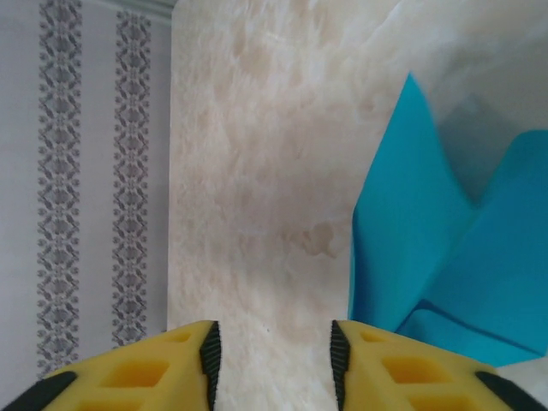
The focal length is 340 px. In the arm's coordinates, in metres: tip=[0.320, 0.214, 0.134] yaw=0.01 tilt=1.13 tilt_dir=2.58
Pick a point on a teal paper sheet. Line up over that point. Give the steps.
Teal paper sheet: pixel (449, 273)
Going straight down, the gripper lands at: (507, 293)
Offset right in the image ≈ -0.026 m
Offset up in the image ≈ 0.007 m
Image right, in the arm's axes = (cos(yaw), sin(yaw)) = (cos(0.01), sin(0.01)) = (1.000, 0.010)
Image up, in the arm's axes = (-sin(yaw), cos(yaw)) = (-0.010, 1.000)
Move = offset right × image right + offset up × image up = -0.026 × (1.000, 0.010) + 0.007 × (-0.010, 1.000) = (-0.026, 0.007) m
Target = tip + move = (0.320, 0.214) + (-0.026, 0.007) = (0.294, 0.221) m
Distance to move = √((-0.026)² + 0.007²) = 0.027 m
Lined up already (within 0.02 m)? 0.027 ≥ 0.02, so no
